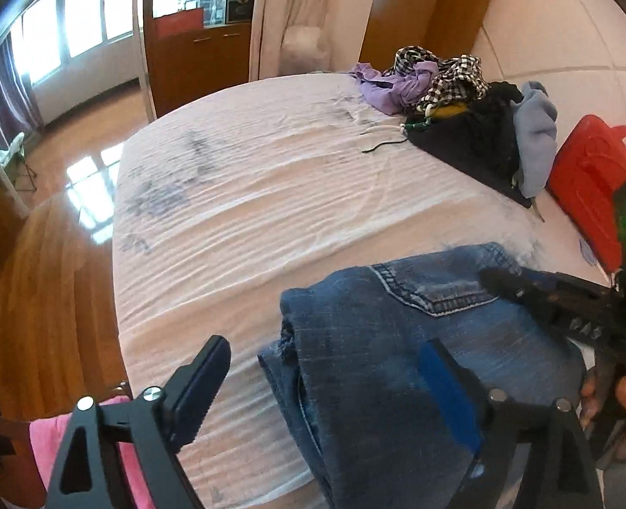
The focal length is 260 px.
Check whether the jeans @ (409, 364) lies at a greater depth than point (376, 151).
No
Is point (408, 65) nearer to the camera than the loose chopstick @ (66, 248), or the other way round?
No loose chopstick visible
